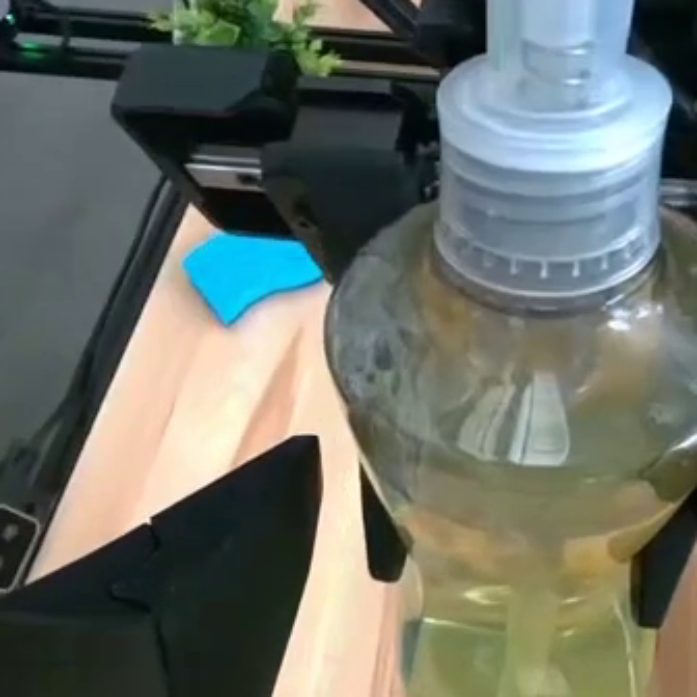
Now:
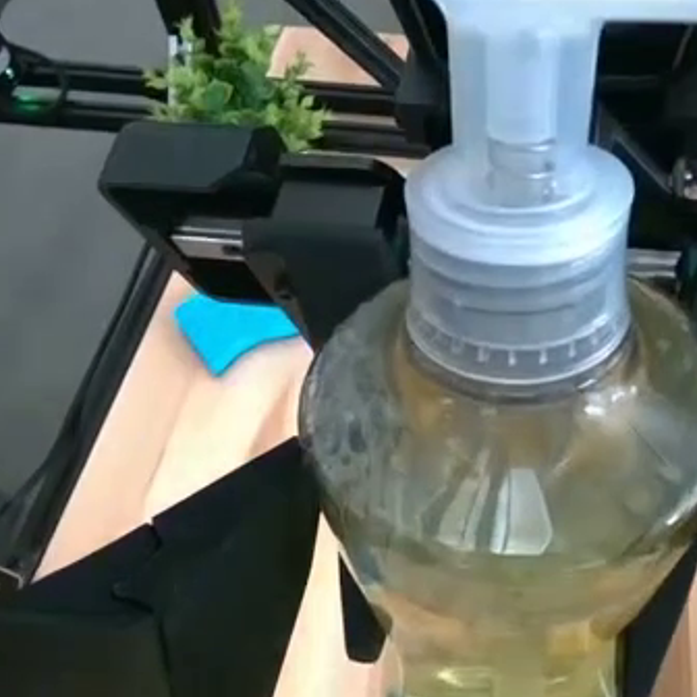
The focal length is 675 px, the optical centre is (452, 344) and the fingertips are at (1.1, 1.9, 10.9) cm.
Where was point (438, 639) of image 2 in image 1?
[458, 558]
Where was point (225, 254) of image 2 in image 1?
[241, 183]
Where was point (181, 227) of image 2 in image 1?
[196, 155]
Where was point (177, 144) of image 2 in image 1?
[190, 65]
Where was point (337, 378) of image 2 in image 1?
[361, 300]
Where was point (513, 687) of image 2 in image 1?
[527, 606]
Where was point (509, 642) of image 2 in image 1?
[526, 557]
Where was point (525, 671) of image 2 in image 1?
[540, 588]
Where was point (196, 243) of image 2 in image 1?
[211, 173]
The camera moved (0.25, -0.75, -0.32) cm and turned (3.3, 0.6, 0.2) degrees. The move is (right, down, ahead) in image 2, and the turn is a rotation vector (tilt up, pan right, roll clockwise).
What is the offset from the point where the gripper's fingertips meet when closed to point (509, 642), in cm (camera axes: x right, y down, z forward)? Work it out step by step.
In image 1: (526, 557)
Lens distortion: small
Without the rotation = (526, 557) rotated by (-3.3, -0.6, -0.2) degrees = (521, 600)
Shift in y = 600 - 642 = -42 px
Pixels from centre = 600 - 344 = 256 px
Depth = (focal length · move down - pixels from centre · move ahead) / shift = (675 · (-0.75) - 256 · (-0.32)) / (-42) = (-506.25 - (-81.92)) / (-42) = -424.33 / (-42) = 10.1 cm
Right of the camera = (x - centre x) · depth / focal length = (509 - 452) · 10.1 / 675 = 0.9 cm
Down from the camera = (y - centre y) · depth / focal length = (642 - 344) · 10.1 / 675 = 4.5 cm
Offset = (right, down, depth) - fingertips = (0.9, 4.5, 10.1) - (1.1, 1.9, 10.9) = (-0.2, 2.6, -0.8) cm
Between the fingers? no
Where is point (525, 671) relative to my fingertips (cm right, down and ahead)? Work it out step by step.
In image 1: (540, 588)
Lens distortion: small
Without the rotation = (540, 588) rotated by (-3.3, -0.6, -0.2) degrees = (536, 632)
Shift in y = 632 - 671 = -39 px
Pixels from centre = 632 - 344 = 288 px
Depth = (focal length · move down - pixels from centre · move ahead) / shift = (675 · (-0.75) - 288 · (-0.32)) / (-39) = (-506.25 - (-92.16)) / (-39) = -414.09 / (-39) = 10.6 cm
Right of the camera = (x - centre x) · depth / focal length = (525 - 452) · 10.6 / 675 = 1.1 cm
Down from the camera = (y - centre y) · depth / focal length = (671 - 344) · 10.6 / 675 = 5.1 cm
Offset = (right, down, depth) - fingertips = (1.1, 5.1, 10.6) - (1.1, 1.9, 10.9) = (0.0, 3.2, -0.3) cm
Between the fingers? no
